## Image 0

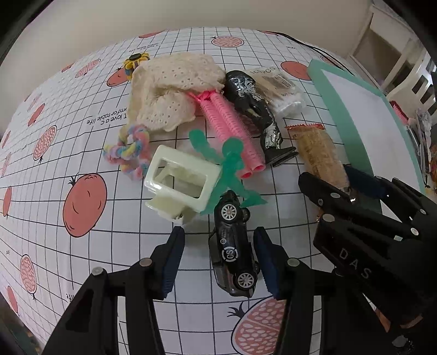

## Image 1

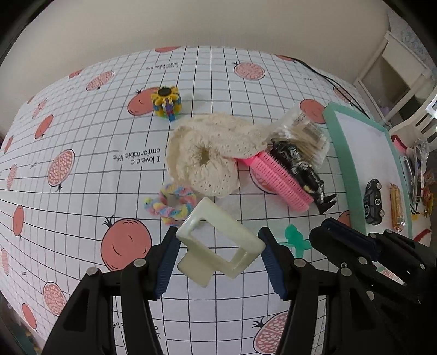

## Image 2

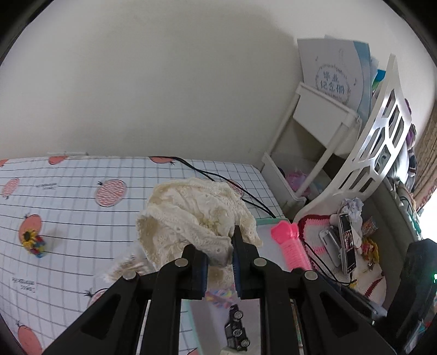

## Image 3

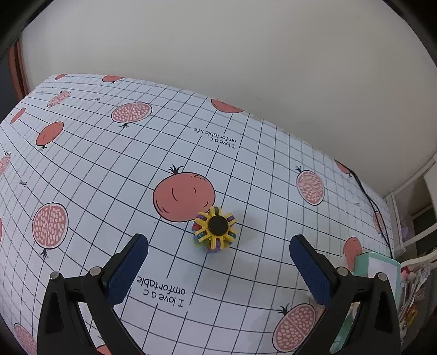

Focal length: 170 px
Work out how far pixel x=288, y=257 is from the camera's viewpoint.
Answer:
17.9 centimetres.
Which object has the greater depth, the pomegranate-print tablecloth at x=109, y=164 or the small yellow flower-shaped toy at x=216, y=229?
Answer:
The pomegranate-print tablecloth.
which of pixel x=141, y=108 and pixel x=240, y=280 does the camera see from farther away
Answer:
Pixel x=141, y=108.
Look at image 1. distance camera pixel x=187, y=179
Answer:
16.4 centimetres.
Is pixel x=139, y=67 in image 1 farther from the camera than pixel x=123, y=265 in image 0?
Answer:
Yes.
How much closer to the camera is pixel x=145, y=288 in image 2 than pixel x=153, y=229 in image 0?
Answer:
6.5 centimetres.
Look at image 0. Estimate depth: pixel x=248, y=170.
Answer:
12.2 centimetres.
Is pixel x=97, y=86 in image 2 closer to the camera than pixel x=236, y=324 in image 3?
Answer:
No.
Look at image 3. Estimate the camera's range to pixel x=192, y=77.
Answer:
33.7 centimetres.
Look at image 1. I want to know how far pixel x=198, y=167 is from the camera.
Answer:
16.8 centimetres.
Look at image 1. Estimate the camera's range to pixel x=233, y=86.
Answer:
24.5 centimetres.
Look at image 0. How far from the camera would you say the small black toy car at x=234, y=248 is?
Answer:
9.3 centimetres.
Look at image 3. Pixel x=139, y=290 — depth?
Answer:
12.7 centimetres.
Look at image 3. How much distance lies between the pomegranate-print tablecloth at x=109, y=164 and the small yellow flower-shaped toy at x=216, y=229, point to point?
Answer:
15.9 centimetres.
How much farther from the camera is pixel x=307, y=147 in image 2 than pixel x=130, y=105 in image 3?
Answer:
36.2 centimetres.
